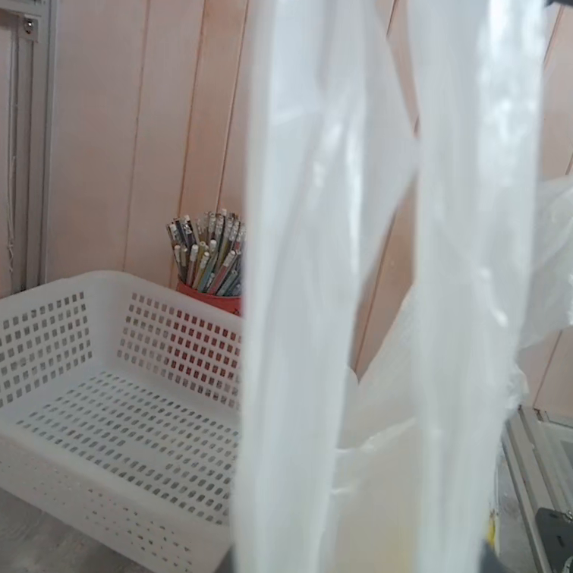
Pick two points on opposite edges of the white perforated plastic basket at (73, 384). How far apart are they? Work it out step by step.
Real size ≈ 24.8 cm
Edges: (27, 501), (147, 282)
Size in pixels = sqrt((147 - 27)^2 + (501 - 282)^2) = 250 px
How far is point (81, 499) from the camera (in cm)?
38.7
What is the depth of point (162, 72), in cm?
66.7
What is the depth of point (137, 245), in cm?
73.0
